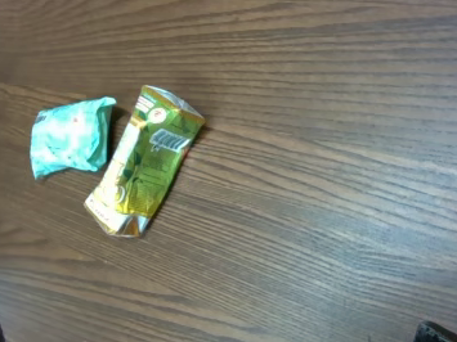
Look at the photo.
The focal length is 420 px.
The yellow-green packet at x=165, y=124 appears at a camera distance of 356mm.
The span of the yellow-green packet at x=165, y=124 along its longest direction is 134mm.
